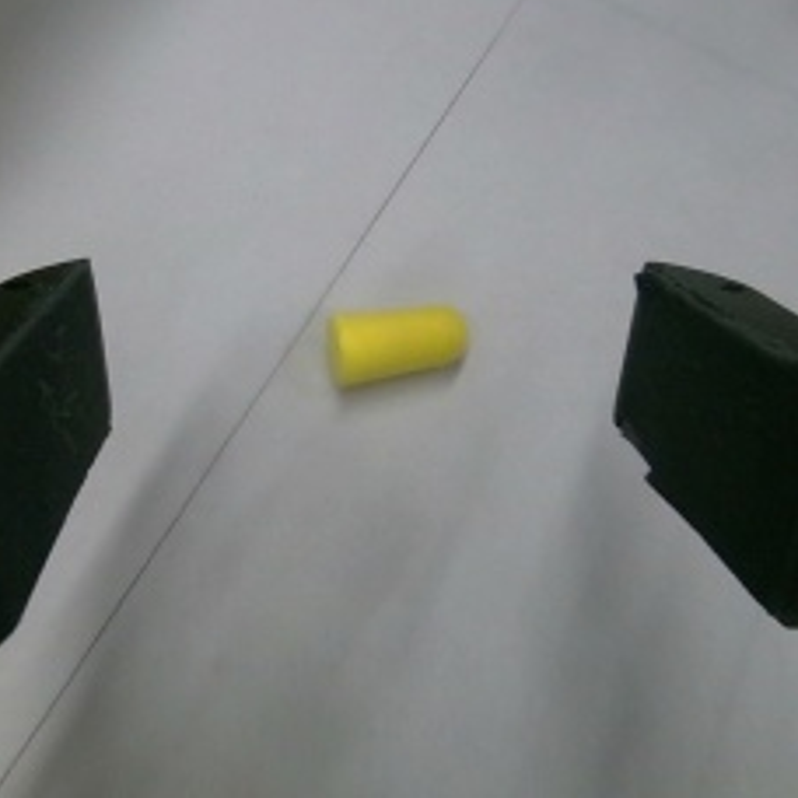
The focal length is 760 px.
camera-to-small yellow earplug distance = 5.1 in
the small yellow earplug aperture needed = 0.5 in
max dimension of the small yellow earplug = 1.0 in
